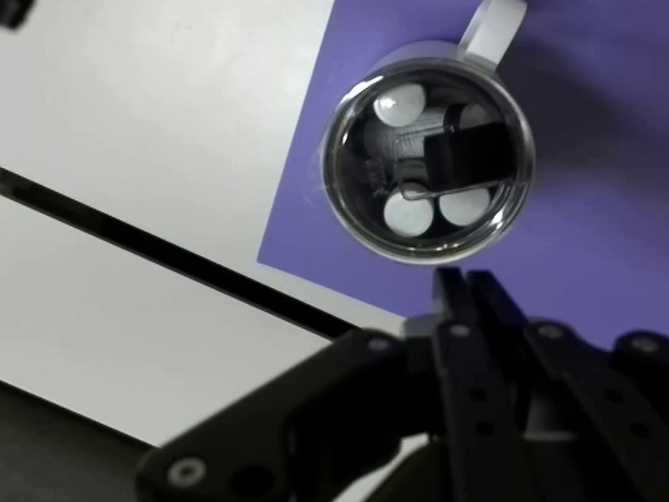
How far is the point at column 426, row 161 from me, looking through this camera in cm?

23.2 centimetres.

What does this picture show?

A black robotic gripper is near a round, clear-topped container with a white handle, which holds white discs and a dark object and sits on a purple sheet over a white surface.

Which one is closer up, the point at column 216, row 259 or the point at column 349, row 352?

The point at column 349, row 352.

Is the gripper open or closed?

The gripper looks closed or nearly closed, with its fingertips close together.

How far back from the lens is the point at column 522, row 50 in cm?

29.3 centimetres.

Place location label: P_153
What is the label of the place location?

The place location label is P_153.

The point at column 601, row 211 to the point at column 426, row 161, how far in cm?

14.3 centimetres.

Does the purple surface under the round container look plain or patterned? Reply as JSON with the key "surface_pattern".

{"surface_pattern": "plain"}

